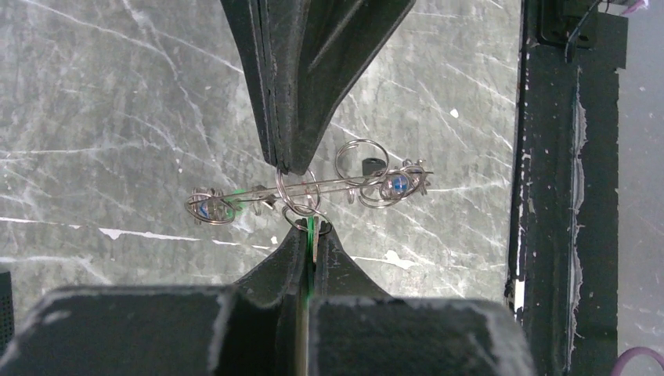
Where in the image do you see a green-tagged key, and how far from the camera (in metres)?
[312, 229], 0.130 metres

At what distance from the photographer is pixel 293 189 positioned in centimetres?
35.8

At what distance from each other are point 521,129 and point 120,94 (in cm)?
44.7

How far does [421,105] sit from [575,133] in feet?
0.606

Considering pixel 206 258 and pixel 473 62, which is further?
pixel 473 62

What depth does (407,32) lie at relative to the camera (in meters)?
0.388

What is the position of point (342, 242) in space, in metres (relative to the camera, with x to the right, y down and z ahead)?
(0.012, 0.055, 0.359)

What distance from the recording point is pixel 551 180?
38.4cm

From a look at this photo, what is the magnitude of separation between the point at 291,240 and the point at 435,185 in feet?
0.941

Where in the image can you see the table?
[117, 117]

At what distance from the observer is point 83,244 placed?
33.8 centimetres

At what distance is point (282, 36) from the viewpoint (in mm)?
89

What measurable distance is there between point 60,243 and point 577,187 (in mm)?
558

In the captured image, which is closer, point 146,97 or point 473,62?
point 146,97

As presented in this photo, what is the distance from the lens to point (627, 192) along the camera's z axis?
38.7 centimetres

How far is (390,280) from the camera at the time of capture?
359mm

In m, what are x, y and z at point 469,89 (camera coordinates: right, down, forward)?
(0.159, -0.116, 0.387)

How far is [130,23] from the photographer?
1.193 ft
